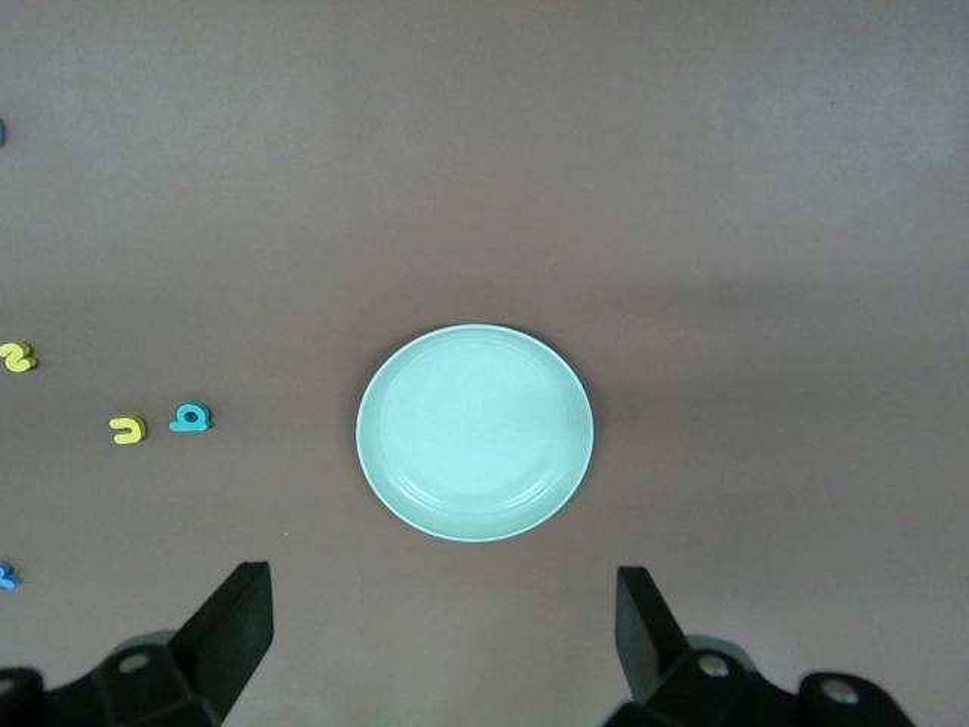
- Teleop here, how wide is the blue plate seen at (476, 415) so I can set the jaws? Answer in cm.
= 20
